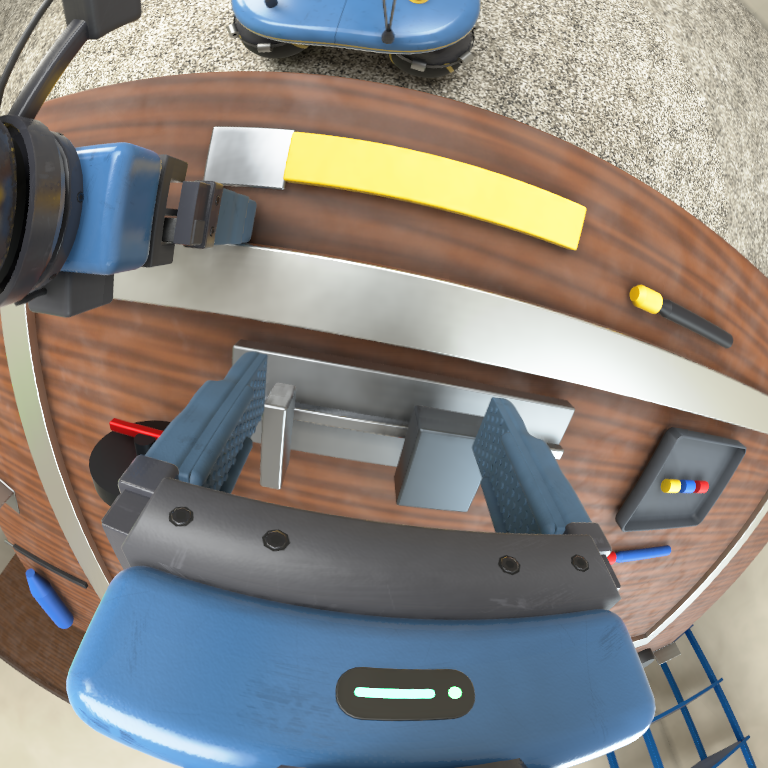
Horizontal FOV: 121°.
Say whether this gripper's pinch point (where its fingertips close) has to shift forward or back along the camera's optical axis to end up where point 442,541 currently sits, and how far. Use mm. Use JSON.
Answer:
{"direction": "back", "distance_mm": 89}

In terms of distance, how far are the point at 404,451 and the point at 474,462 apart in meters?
0.045

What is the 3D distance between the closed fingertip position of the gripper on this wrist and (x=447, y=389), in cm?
10.6

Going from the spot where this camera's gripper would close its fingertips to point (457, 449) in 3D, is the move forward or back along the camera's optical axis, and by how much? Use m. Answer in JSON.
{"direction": "forward", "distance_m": 0.053}

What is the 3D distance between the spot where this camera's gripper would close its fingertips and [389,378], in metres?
0.091

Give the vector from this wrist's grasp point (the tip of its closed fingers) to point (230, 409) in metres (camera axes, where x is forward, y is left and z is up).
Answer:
(-0.050, 0.043, 0.001)

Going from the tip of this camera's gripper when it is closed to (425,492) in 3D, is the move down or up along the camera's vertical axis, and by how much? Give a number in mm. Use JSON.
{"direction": "down", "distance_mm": 59}

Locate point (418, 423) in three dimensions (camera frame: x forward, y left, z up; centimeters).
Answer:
(20.7, -2.0, -2.3)

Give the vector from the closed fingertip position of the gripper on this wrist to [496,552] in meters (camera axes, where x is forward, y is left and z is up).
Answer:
(-0.090, -0.025, -0.024)

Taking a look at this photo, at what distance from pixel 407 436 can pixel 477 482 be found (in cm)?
5.3

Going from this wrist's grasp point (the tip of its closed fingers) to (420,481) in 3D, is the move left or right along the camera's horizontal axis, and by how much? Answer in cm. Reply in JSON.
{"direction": "right", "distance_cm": 2.5}

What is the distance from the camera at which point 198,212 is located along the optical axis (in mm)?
130

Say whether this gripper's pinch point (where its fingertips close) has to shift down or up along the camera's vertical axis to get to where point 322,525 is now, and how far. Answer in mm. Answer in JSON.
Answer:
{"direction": "down", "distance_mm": 17}

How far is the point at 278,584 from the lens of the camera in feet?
0.160

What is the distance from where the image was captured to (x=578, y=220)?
206 mm

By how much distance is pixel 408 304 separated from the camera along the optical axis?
23.0 centimetres

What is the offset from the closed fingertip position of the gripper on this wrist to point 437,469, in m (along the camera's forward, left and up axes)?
(0.059, -0.035, -0.043)

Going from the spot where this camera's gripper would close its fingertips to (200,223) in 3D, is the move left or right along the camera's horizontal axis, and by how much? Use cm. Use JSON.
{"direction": "left", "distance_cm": 7.6}

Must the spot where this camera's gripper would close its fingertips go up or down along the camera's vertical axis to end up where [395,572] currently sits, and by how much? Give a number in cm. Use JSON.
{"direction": "down", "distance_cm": 2.3}

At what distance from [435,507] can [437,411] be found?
2.49 inches
